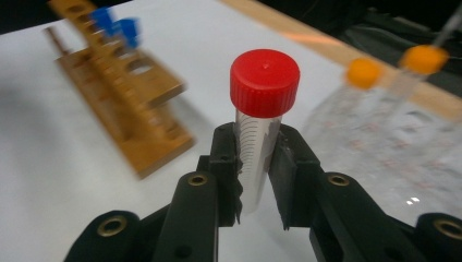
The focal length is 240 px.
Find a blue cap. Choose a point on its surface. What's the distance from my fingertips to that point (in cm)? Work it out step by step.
Where the fingertips would meet: pixel (249, 144), depth ≈ 11.2 cm
Blue cap: pixel (128, 26), depth ≈ 18.4 cm
Ahead = object depth - fingertip depth = 18.4 - 11.2 = 7.2 cm
Right of the fingertips ≈ -8.9 cm
Down from the fingertips ≈ -8.7 cm
Distance = √(ahead² + right² + down²) = √(7.2² + (-8.9)² + (-8.7)²) = 14.4 cm
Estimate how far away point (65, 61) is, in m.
0.329
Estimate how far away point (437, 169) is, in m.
0.221
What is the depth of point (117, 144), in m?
0.242
